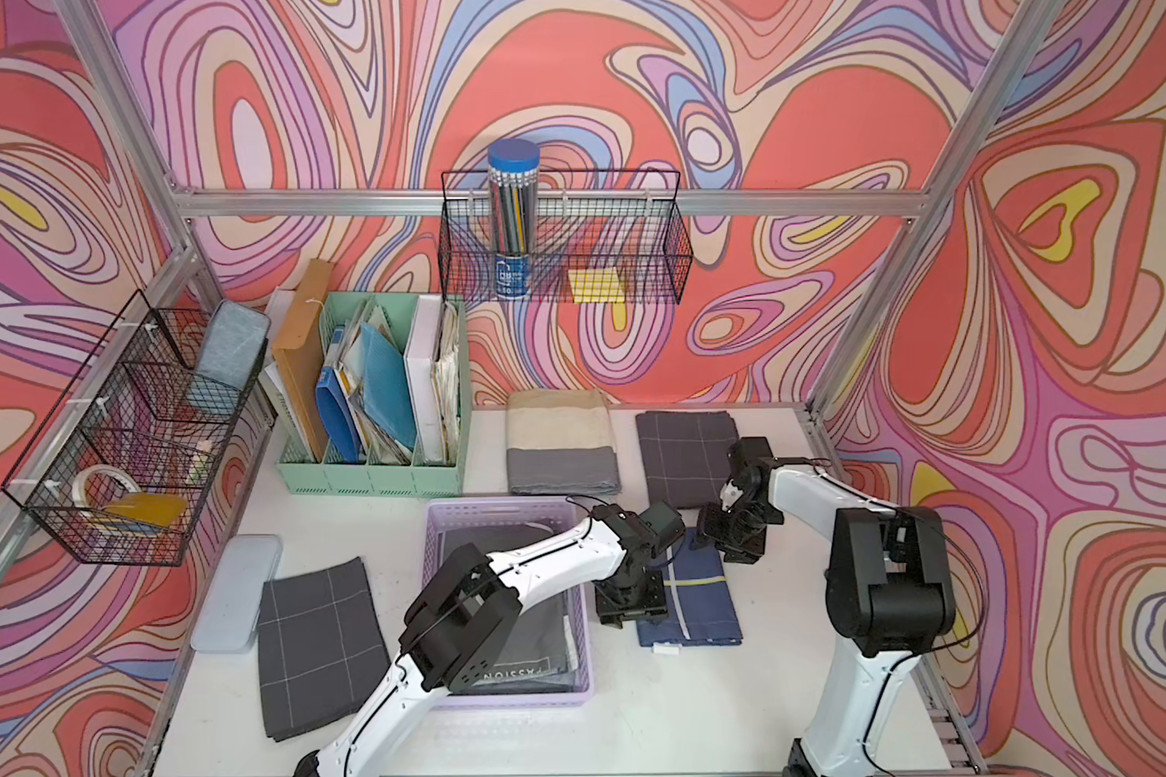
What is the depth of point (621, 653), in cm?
89.7
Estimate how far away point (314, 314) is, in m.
0.889
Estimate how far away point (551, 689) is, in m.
0.853
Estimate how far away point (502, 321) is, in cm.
111.3
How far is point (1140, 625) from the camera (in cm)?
62.0
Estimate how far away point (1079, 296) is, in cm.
68.4
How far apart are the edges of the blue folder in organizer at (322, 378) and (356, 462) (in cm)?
18.7
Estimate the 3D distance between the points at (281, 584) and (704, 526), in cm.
69.6
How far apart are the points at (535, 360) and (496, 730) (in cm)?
69.3
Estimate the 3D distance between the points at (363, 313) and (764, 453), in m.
0.700
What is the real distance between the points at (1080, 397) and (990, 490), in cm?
17.3
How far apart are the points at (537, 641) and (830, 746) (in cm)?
40.7
